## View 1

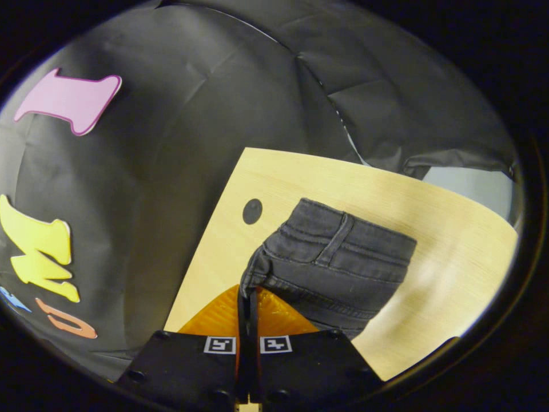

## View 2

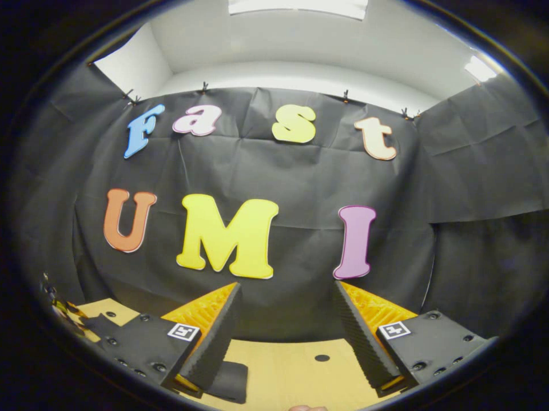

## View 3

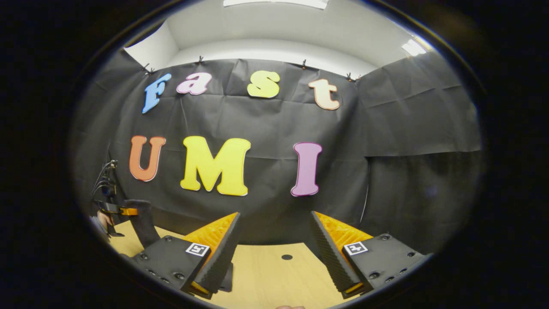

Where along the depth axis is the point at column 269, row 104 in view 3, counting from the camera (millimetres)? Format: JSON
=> {"result_mm": 861}
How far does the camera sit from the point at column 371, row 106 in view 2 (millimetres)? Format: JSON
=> {"result_mm": 973}
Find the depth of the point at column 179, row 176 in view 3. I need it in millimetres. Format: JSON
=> {"result_mm": 644}
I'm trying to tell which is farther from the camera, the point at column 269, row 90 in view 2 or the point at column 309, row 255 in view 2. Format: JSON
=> {"result": "point at column 269, row 90 in view 2"}
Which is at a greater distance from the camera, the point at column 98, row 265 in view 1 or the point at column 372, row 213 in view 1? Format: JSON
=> {"result": "point at column 98, row 265 in view 1"}
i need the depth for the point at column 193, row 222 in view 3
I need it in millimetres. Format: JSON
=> {"result_mm": 595}
